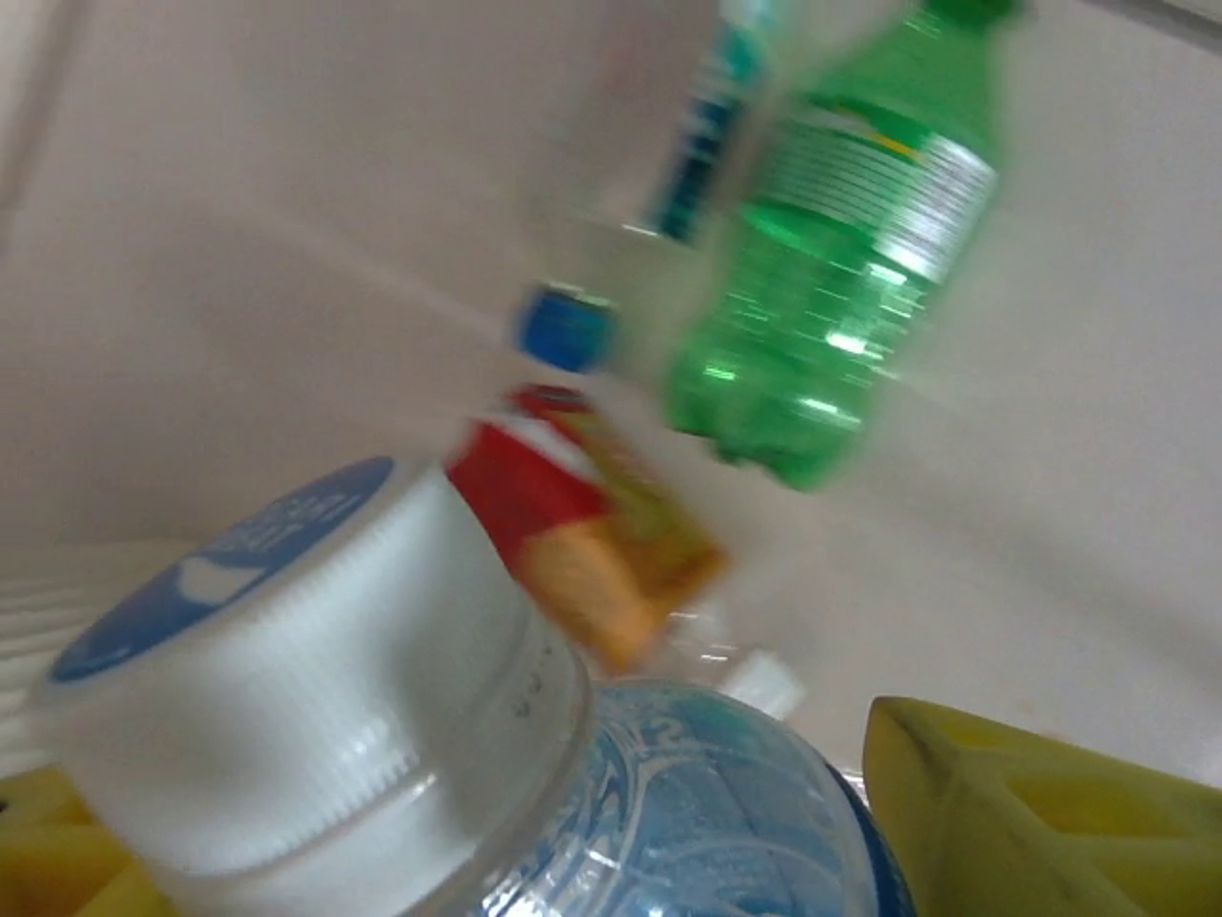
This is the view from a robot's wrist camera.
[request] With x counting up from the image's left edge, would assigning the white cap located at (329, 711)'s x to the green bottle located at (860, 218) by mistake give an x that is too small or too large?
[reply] too small
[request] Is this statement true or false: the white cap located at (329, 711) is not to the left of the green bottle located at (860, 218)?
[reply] false
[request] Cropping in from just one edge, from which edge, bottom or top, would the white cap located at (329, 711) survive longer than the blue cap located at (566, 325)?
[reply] top
